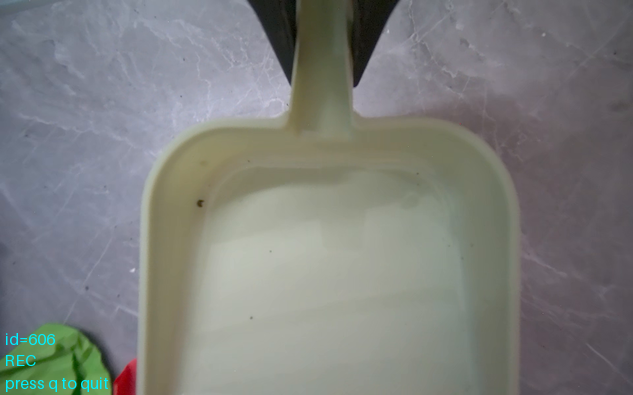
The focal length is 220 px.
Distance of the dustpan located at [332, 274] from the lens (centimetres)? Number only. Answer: 9.3
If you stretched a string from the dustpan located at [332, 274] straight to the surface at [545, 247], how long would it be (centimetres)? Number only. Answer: 13.8
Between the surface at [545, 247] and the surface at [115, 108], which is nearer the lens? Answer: surface at [545, 247]
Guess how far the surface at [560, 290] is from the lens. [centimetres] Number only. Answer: 13.2
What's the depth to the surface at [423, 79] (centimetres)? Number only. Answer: 15.1
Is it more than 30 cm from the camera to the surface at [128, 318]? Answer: no
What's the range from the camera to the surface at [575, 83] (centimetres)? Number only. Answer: 14.7
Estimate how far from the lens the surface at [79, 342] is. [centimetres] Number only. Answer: 13.1
